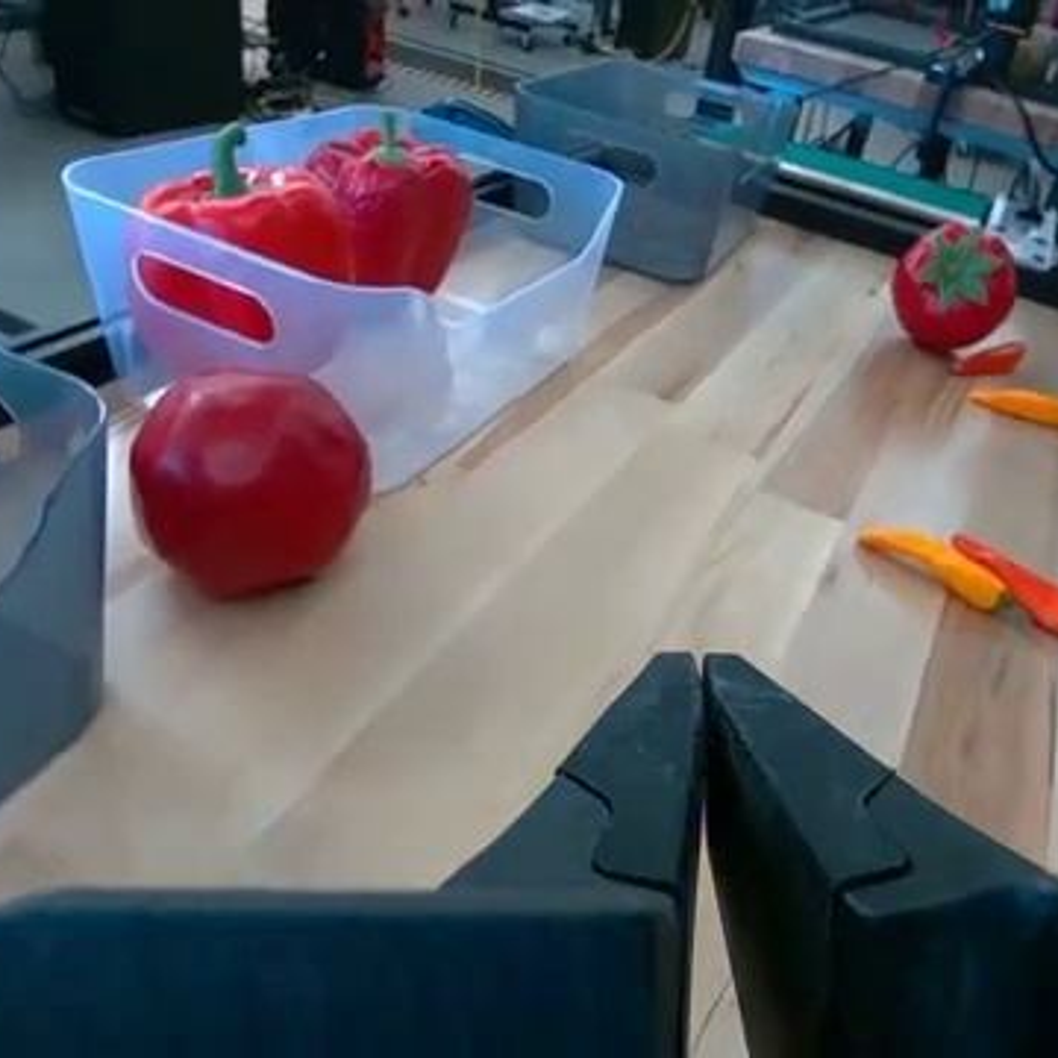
Let me know whether the tomato seen at [251, 459] exceeds 10 cm in width. (Y/N) Answer: N
Please tell me the depth of the red pepper seen at [395, 177] as seen from the camera. Answer in a sentence. Answer: The distance between the lens and the red pepper seen at [395, 177] is 39.2 cm.
Depth of the tomato seen at [251, 459] from the viewer? Answer in a sentence. Answer: The tomato seen at [251, 459] has a depth from the camera of 25.3 cm.
